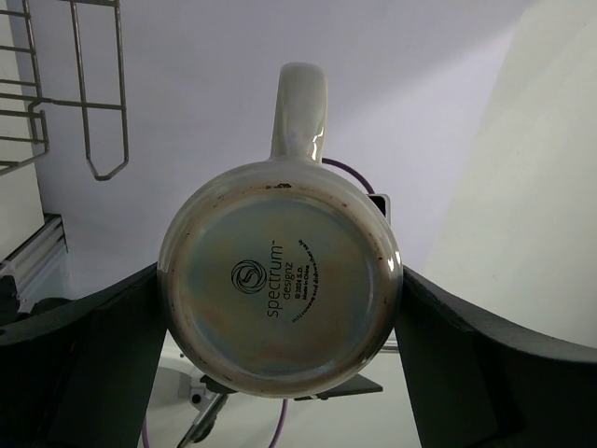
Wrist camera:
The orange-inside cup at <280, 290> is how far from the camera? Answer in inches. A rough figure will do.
About 5 inches.

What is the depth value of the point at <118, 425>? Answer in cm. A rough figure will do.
About 10 centimetres.

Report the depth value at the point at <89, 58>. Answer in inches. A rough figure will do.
About 24 inches.

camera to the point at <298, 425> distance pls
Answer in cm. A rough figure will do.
About 118 centimetres.

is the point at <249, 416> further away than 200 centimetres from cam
Nope.

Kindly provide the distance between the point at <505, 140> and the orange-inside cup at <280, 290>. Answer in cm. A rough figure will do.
About 95 centimetres.

